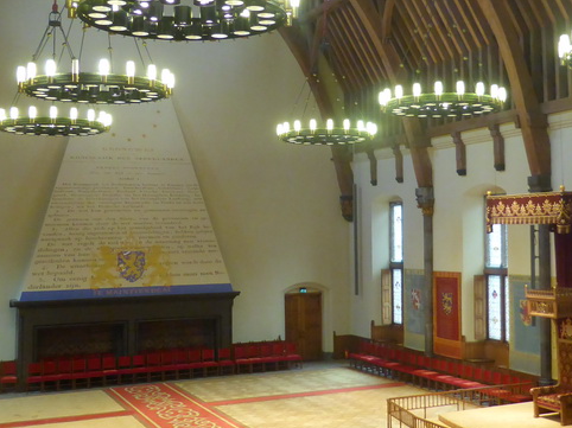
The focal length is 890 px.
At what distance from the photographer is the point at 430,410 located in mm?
16047

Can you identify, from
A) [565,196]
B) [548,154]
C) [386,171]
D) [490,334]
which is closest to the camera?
[565,196]

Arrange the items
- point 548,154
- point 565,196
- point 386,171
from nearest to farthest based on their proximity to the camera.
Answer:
point 565,196 → point 548,154 → point 386,171

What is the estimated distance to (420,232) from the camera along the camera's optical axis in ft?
66.7

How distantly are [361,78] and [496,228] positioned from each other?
207 inches

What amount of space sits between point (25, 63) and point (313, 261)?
8384 millimetres

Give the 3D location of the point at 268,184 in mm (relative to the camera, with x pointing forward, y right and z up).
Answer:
(22478, -412, 760)

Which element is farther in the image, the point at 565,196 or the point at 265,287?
the point at 265,287

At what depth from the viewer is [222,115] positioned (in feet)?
72.2

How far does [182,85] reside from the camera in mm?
21675

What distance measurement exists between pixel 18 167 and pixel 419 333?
31.9 feet

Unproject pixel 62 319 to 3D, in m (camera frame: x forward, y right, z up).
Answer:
(19.96, -4.75, -2.23)

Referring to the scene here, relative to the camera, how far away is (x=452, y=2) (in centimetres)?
1666

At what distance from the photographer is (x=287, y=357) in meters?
21.6

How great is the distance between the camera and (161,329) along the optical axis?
70.7 ft

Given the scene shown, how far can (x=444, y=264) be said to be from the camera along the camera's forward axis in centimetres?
1932

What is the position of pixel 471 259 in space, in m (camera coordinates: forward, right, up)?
(18.69, 3.95, -0.96)

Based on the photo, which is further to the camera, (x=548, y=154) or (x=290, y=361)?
(x=290, y=361)

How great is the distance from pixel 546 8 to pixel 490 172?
13.3 feet

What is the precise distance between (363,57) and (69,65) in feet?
21.9

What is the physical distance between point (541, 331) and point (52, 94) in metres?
9.13

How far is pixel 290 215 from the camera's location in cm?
2271

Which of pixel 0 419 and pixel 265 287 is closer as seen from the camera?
pixel 0 419
